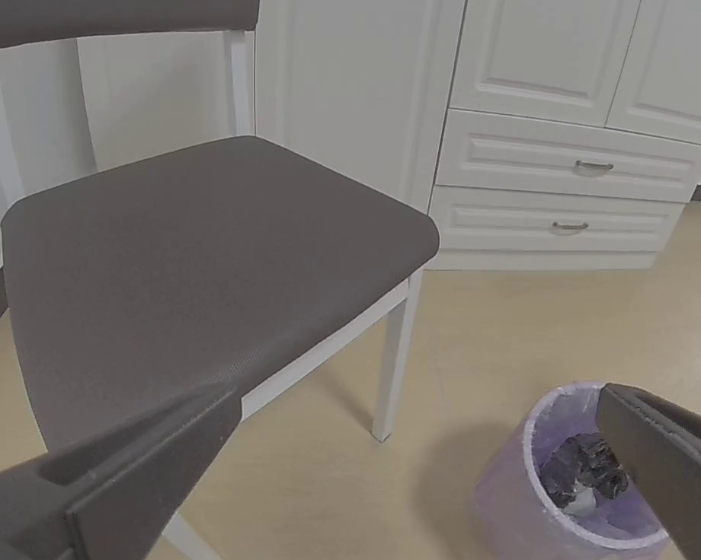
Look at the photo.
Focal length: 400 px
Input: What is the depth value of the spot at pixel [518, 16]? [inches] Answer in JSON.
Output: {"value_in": 24.0}
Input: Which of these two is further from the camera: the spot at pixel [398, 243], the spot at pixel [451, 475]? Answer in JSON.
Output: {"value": "spot at pixel [451, 475]"}
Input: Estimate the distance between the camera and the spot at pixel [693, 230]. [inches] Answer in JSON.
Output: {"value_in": 50.0}
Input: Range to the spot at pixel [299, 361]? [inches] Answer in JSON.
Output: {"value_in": 13.6}
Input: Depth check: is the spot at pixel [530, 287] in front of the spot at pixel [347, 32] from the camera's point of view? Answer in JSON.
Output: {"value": false}
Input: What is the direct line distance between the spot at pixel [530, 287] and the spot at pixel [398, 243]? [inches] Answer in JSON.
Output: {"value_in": 30.1}
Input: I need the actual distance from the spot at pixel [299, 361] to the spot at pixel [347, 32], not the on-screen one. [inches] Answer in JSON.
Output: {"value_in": 24.1}
